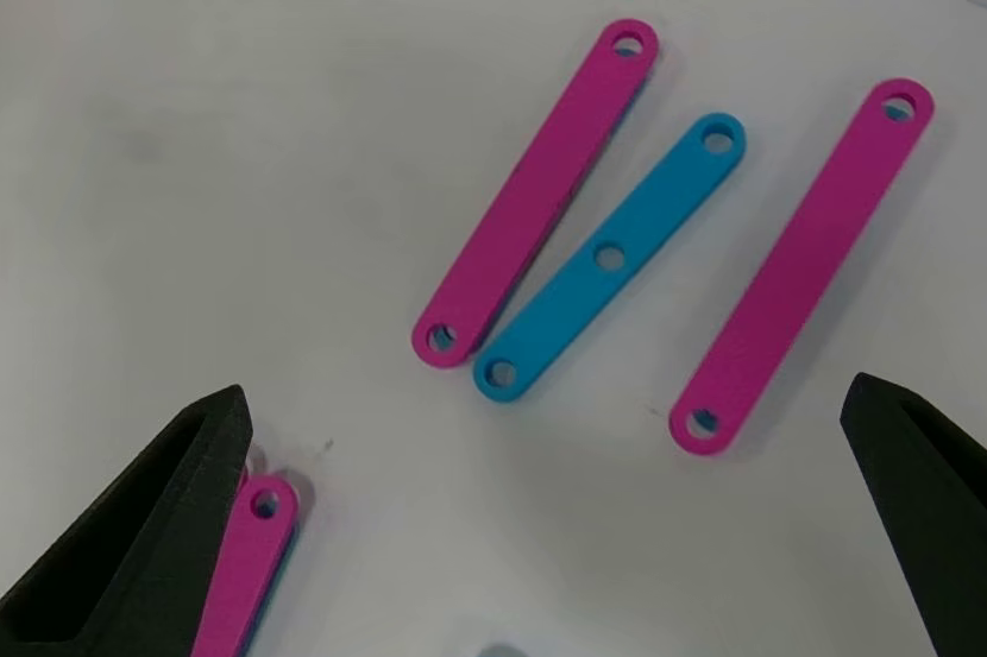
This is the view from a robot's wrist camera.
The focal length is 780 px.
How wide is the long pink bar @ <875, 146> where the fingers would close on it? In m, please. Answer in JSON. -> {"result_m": 0.019}
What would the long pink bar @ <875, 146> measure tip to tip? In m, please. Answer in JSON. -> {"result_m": 0.129}
